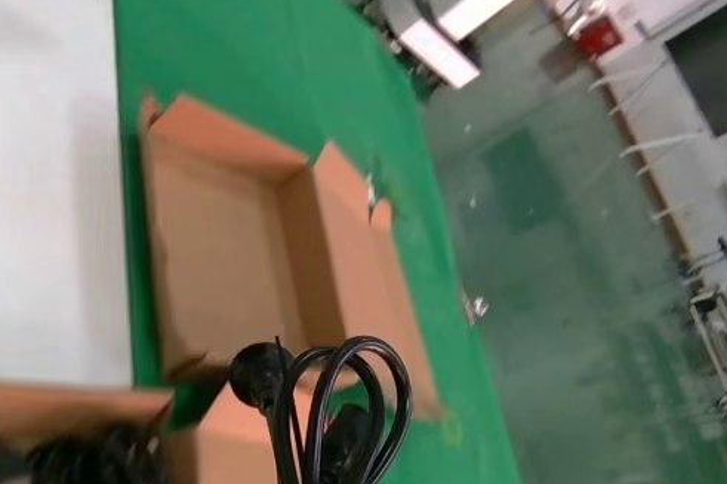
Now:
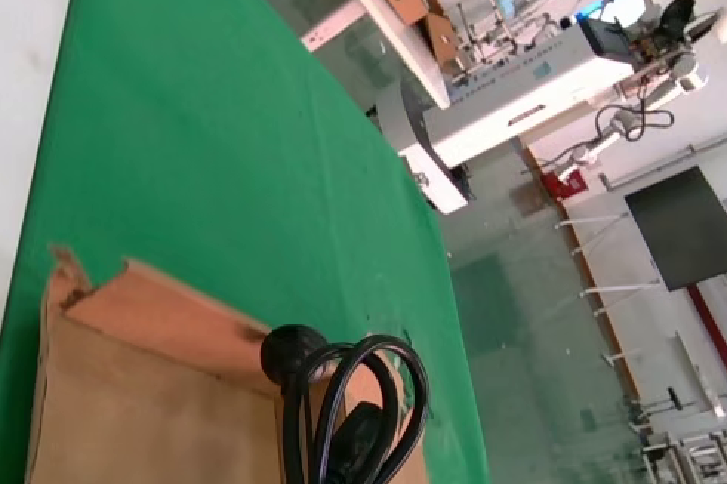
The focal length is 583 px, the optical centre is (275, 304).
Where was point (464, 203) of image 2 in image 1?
[475, 74]
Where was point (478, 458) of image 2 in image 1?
[445, 248]
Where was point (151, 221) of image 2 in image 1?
[186, 87]
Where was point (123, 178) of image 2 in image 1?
[165, 63]
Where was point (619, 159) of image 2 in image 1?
[656, 2]
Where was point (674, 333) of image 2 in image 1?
[722, 182]
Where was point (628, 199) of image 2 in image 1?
[669, 44]
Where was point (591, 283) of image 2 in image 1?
[632, 141]
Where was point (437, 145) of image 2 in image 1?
[442, 19]
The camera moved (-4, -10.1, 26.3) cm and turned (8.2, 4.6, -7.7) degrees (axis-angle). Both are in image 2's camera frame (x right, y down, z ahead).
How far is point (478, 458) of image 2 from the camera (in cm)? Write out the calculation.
Same point in image 1: (445, 248)
Lens distortion: small
Without the rotation = (445, 248) rotated by (-8.2, -4.6, 7.7) degrees = (395, 351)
Shift in y = 351 - 458 = -107 px
Pixels from centre = 351 - 304 = 47 px
Depth = (focal length · move down - pixels from centre · move ahead) / shift = (583 · (-10.1) - 47 · 26.3) / (-107) = (-5888.3 - 1236.1) / (-107) = -7124.4 / (-107) = 66.6 cm
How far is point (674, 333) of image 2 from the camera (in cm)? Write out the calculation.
Same point in image 1: (722, 182)
Lens distortion: too large to triangulate
Depth ≈ 619.7 cm
